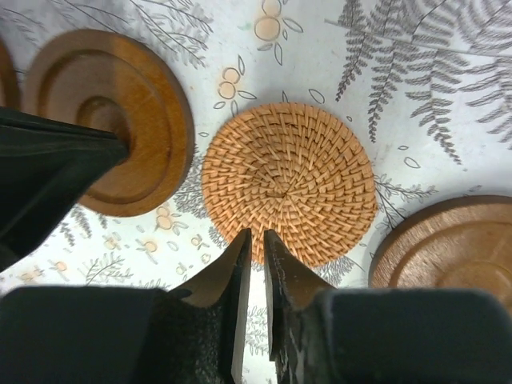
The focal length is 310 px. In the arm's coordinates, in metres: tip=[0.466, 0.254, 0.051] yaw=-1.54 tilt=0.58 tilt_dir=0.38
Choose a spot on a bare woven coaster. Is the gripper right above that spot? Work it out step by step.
Bare woven coaster: at (286, 170)
Going straight down, the gripper lands at: (271, 209)
Gap right in the picture ≈ 0.009 m
Gap up in the picture ≈ 0.024 m
Picture right, in the arm's axes = (cos(yaw), sin(yaw)) = (cos(-1.54), sin(-1.54)) = (0.031, -1.000)
Picture up, in the arm's axes = (-sin(yaw), cos(yaw)) = (1.000, 0.031)
Move = gap right · picture right + gap up · picture up = 0.009 · (0.031, -1.000) + 0.024 · (1.000, 0.031) = (0.024, -0.008) m
New position = tip + move = (0.466, 0.254) + (0.024, -0.008) = (0.490, 0.246) m
Distance to move = √(0.024² + (-0.008)²) = 0.025 m
Lined up (within 0.02 m)? 0.025 ≥ 0.02, so no
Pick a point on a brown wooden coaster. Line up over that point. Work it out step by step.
Brown wooden coaster: at (10, 91)
Going straight down, the gripper lands at: (271, 209)
Gap right in the picture ≈ -0.164 m
Gap up in the picture ≈ 0.066 m
Picture right, in the arm's axes = (cos(yaw), sin(yaw)) = (cos(-1.54), sin(-1.54)) = (0.031, -1.000)
Picture up, in the arm's axes = (-sin(yaw), cos(yaw)) = (1.000, 0.031)
Move = gap right · picture right + gap up · picture up = -0.164 · (0.031, -1.000) + 0.066 · (1.000, 0.031) = (0.061, 0.166) m
New position = tip + move = (0.466, 0.254) + (0.061, 0.166) = (0.527, 0.420) m
Distance to move = √(0.061² + 0.166²) = 0.177 m
Lined up already (within 0.02 m)? 0.177 ≥ 0.02, so no
